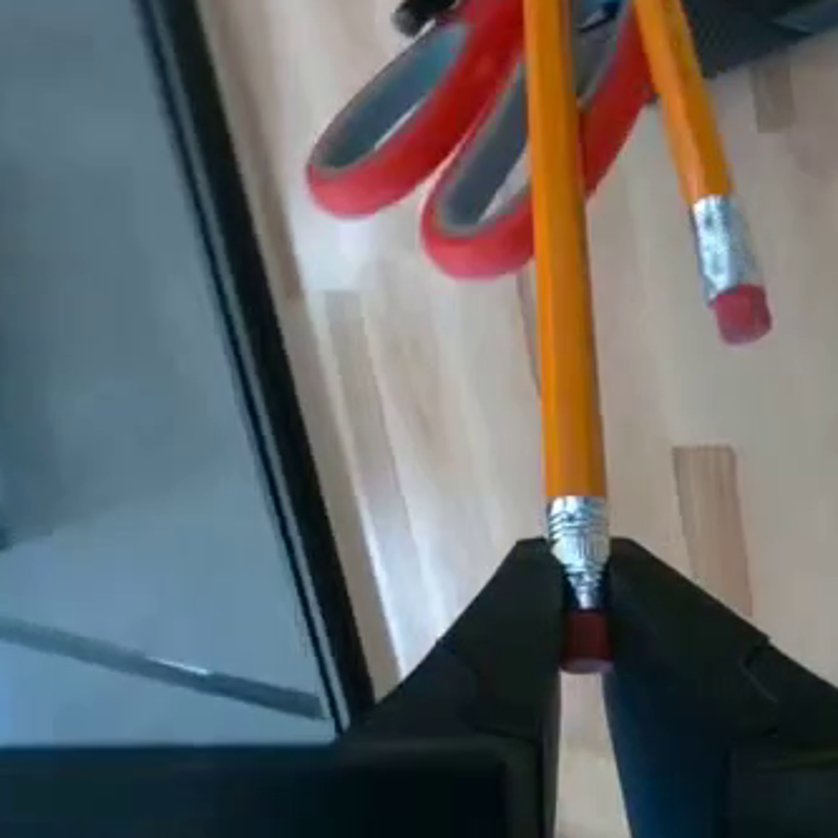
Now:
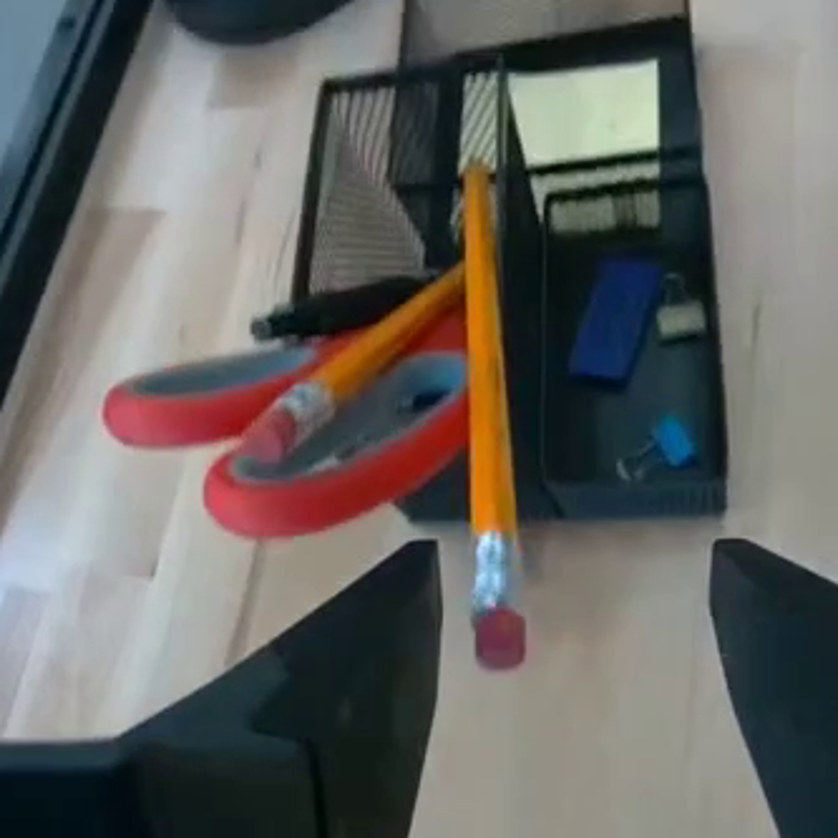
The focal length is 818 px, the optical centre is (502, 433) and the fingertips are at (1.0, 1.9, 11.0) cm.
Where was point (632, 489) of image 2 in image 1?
out of view
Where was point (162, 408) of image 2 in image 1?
[354, 176]
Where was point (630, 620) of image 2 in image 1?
out of view
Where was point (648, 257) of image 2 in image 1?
out of view
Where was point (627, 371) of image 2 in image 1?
out of view
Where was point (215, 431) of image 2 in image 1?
[411, 177]
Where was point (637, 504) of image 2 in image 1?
out of view
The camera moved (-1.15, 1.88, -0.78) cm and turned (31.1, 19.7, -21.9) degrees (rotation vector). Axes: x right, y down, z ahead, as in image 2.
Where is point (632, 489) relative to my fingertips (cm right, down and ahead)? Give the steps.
Same point in image 1: out of view, so can't triangulate
Depth ≈ 24.5 cm
Right of the camera = (x − centre x) × depth ÷ focal length = (632 − 502) × 24.5 ÷ 818 = 3.9 cm
Down from the camera = (y − centre y) × depth ÷ focal length = (489 − 433) × 24.5 ÷ 818 = 1.7 cm
From the fingertips = (right, down, depth) − fingertips = (3.9, 1.7, 24.5) − (1.0, 1.9, 11.0) = (2.9, -0.2, 13.5) cm
Between the fingers? no
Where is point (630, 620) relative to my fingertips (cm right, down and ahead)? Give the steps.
Same point in image 1: out of view, so can't triangulate
Depth ≈ 25.5 cm
Right of the camera = (x − centre x) × depth ÷ focal length = (630 − 502) × 25.5 ÷ 818 = 4.0 cm
Down from the camera = (y − centre y) × depth ÷ focal length = (620 − 433) × 25.5 ÷ 818 = 5.8 cm
From the fingertips = (right, down, depth) − fingertips = (4.0, 5.8, 25.5) − (1.0, 1.9, 11.0) = (3.0, 3.9, 14.5) cm
Between the fingers? no
